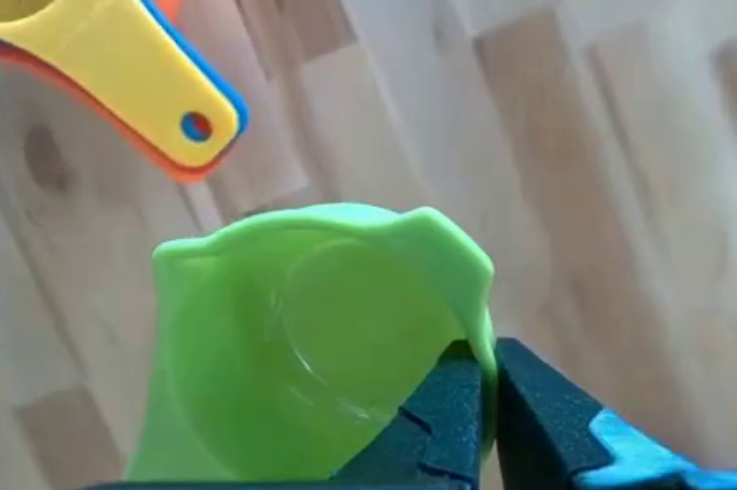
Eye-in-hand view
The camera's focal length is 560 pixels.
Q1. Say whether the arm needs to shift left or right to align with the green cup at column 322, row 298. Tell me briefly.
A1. Left, as far as I can tell.

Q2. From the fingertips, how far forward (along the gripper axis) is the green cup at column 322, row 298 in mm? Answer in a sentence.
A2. That'd be 21 mm.

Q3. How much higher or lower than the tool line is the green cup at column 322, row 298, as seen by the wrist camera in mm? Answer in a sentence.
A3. The green cup at column 322, row 298 is 4 mm up.

